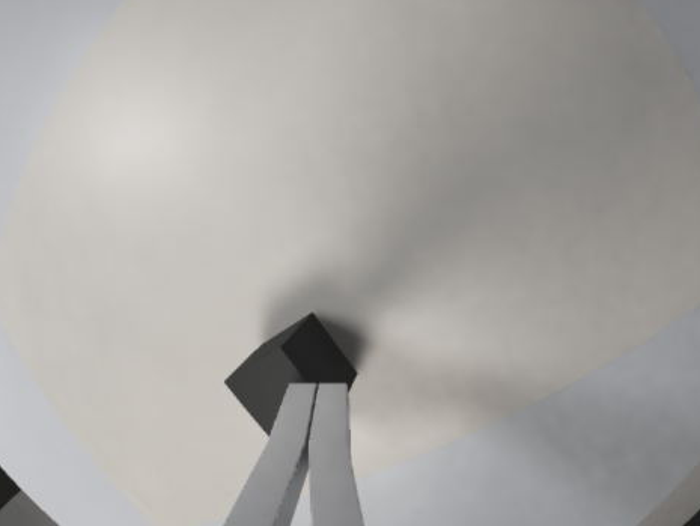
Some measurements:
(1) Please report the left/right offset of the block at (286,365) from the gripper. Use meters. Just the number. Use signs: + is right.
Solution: -0.01
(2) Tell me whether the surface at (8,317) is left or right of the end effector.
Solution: left
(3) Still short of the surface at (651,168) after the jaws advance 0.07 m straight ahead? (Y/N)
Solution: N
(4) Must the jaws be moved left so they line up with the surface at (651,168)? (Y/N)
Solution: N
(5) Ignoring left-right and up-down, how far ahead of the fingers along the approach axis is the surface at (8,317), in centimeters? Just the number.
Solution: 8
